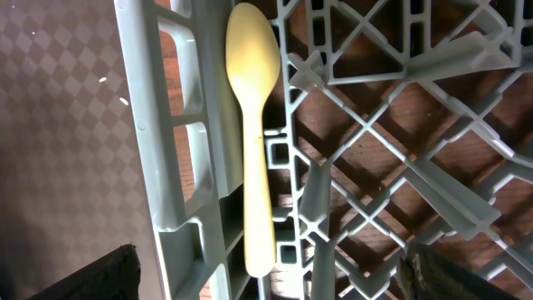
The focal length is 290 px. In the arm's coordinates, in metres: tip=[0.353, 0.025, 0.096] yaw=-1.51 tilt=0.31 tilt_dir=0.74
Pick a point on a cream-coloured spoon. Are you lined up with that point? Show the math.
Cream-coloured spoon: pixel (253, 60)
Where the gripper would land: (296, 192)
Gap right in the picture: about -0.020 m
Gap up in the picture: about 0.075 m
Picture right, in the arm's axes = (cos(yaw), sin(yaw)) = (cos(-1.51), sin(-1.51)) = (0.061, -0.998)
Picture up, in the arm's axes = (-sin(yaw), cos(yaw)) = (0.998, 0.061)
Move = gap right * picture right + gap up * picture up = -0.020 * (0.061, -0.998) + 0.075 * (0.998, 0.061) = (0.074, 0.025) m
Goal = tip + move = (0.353, 0.025) + (0.074, 0.025) = (0.427, 0.050) m
Distance to move = sqrt(0.074^2 + 0.025^2) = 0.078 m
Lined up (within 0.02 m)? 0.078 >= 0.02, so no
